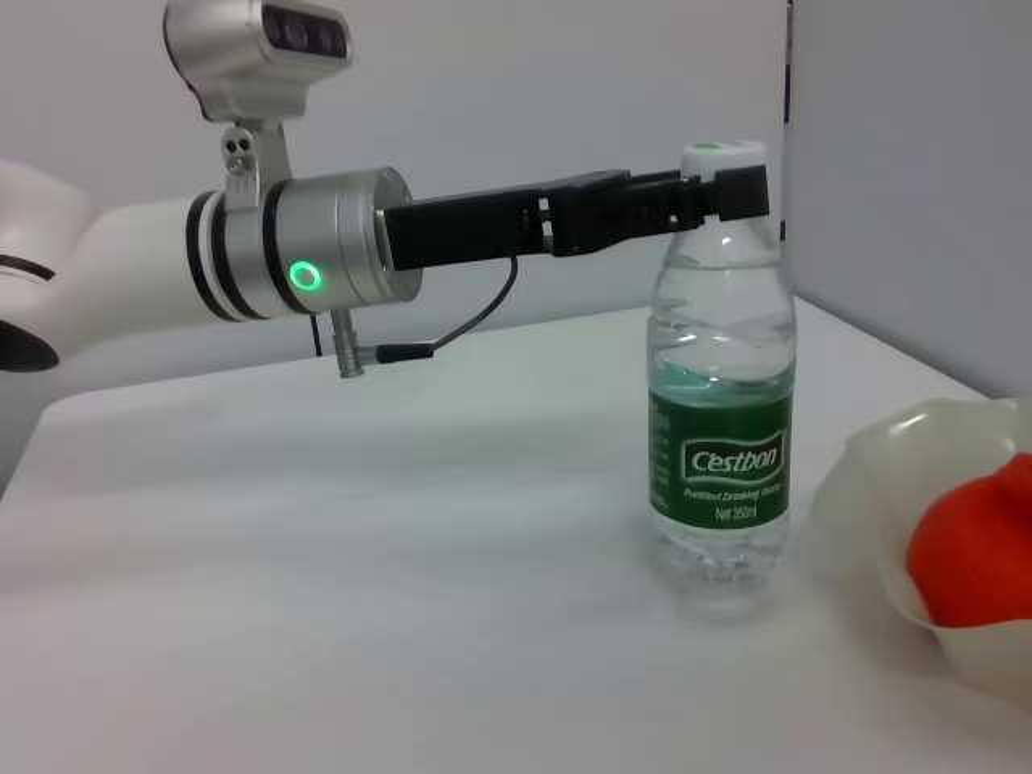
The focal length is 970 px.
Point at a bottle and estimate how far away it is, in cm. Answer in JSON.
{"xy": [721, 323], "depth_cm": 37.4}
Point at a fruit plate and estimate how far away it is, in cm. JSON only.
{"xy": [900, 463], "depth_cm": 45.9}
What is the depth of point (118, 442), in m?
0.65
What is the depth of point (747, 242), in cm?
36.9
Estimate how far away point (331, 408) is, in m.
0.67
